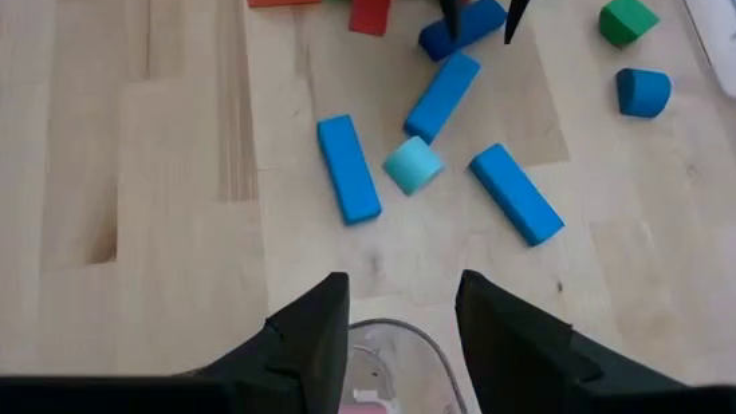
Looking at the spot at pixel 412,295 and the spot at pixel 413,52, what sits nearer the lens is the spot at pixel 412,295.
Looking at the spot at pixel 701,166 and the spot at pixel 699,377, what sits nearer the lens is the spot at pixel 699,377.
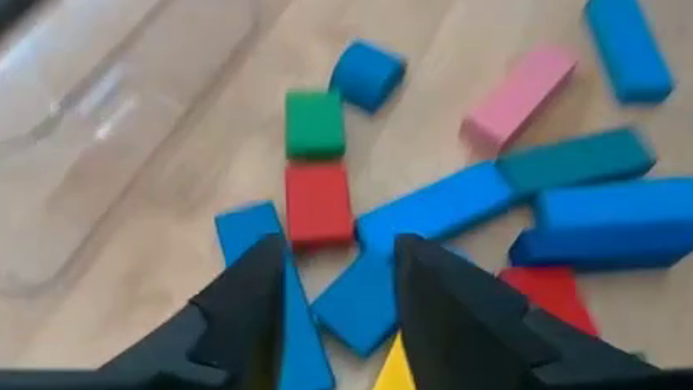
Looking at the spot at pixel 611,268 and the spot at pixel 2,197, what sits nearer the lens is the spot at pixel 2,197.
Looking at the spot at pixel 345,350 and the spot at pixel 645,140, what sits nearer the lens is the spot at pixel 345,350.
